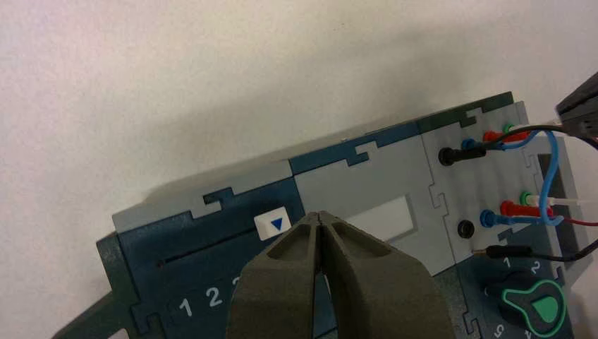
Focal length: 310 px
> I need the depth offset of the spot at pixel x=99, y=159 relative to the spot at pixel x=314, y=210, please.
The depth of the spot at pixel x=99, y=159 minus the depth of the spot at pixel x=314, y=210 comes out to 4.0 centimeters.
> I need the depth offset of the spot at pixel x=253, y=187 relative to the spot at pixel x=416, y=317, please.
The depth of the spot at pixel x=253, y=187 minus the depth of the spot at pixel x=416, y=317 comes out to 10.8 centimeters.
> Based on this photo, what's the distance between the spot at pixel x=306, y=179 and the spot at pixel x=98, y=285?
The Euclidean distance from the spot at pixel x=306, y=179 to the spot at pixel x=98, y=285 measures 17.7 centimeters.
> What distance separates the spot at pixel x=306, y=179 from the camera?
Looking through the camera, the spot at pixel x=306, y=179 is about 18.7 centimeters away.
